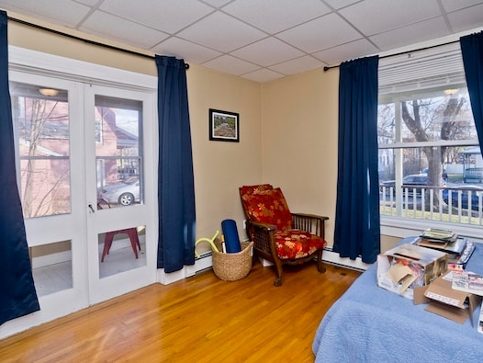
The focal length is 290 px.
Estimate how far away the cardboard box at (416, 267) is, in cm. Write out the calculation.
Edges: (376, 270), (447, 270)
Real size ≈ 38.6 cm
Apparent size = 447 - 376 = 71 px
Depth = focal length · real size / apparent size = 290 · 38.6 / 71 = 157.7 cm
